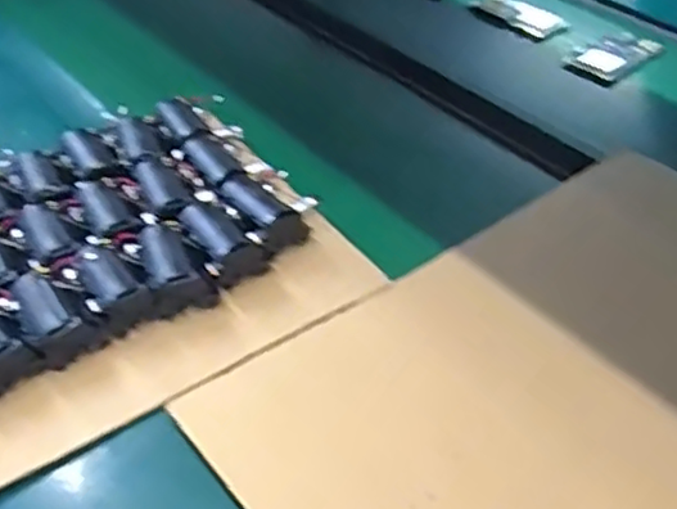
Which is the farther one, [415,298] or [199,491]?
[415,298]

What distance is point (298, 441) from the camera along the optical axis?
1.620 ft

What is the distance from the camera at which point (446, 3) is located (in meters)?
1.027

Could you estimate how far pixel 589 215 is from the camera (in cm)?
63.1

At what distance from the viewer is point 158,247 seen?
56.6cm

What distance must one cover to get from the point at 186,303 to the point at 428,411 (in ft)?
0.634

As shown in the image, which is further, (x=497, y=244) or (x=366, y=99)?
(x=366, y=99)

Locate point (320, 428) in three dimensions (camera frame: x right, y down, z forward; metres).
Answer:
(-0.012, 0.115, 0.504)

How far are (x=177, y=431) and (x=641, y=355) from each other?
0.342 meters

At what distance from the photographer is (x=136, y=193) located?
0.639m

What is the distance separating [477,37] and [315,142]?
0.634 metres

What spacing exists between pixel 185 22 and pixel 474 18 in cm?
67.3

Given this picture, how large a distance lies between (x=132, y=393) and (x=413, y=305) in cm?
22.1

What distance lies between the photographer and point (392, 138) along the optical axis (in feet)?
5.006

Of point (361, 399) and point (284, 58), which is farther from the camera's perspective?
point (284, 58)

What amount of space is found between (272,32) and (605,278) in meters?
1.057

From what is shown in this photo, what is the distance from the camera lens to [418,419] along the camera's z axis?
528 mm

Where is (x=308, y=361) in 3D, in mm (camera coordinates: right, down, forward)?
(-21, 77, 545)

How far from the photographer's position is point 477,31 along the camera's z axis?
100.6cm

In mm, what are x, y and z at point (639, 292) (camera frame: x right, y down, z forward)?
(233, 29, 598)

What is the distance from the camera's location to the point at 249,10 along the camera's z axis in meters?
1.469

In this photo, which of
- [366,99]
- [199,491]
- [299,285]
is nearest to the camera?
[199,491]

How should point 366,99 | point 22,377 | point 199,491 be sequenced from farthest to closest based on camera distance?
point 366,99
point 22,377
point 199,491
